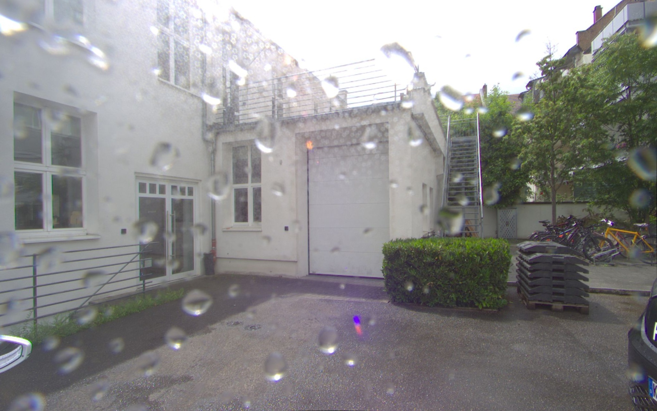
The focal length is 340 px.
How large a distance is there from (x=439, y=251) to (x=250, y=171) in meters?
7.96

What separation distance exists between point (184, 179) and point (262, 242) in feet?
8.61

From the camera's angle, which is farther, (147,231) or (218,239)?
(147,231)

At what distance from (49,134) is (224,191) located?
4.12m

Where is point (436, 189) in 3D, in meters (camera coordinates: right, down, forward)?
(4.00, -0.81, 12.54)

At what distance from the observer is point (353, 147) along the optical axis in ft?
29.0

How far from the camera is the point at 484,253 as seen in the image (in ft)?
17.5

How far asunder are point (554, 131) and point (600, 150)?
1.59 meters

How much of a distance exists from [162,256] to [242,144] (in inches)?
163

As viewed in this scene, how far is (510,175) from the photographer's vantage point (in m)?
16.2

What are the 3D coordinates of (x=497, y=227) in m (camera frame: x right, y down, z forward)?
(8.56, 0.76, 17.02)

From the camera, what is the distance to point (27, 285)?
5715 millimetres

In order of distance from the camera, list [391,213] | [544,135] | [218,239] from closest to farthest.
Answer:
[391,213] → [218,239] → [544,135]

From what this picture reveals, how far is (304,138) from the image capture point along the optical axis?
30.1 ft

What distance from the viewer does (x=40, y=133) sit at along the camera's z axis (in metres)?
6.81

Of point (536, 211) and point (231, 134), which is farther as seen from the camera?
point (536, 211)

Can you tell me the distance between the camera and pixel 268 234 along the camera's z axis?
9038mm

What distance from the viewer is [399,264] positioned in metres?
5.64

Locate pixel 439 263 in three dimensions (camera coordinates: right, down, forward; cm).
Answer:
(180, 80, 543)

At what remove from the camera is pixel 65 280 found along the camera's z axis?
6.25 meters

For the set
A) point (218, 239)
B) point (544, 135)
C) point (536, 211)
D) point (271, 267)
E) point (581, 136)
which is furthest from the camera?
point (536, 211)

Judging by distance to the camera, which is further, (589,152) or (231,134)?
(589,152)

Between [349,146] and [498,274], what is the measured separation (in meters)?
4.92
